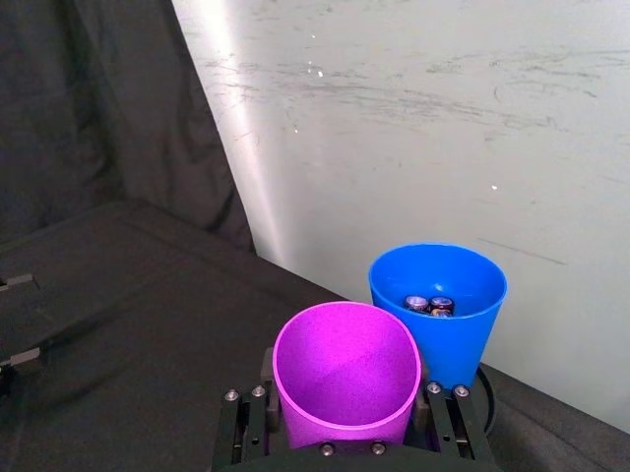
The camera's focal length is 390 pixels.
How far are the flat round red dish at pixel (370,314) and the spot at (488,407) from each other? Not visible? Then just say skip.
skip
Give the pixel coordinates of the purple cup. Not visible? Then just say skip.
(345,380)
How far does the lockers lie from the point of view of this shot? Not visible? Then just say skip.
skip
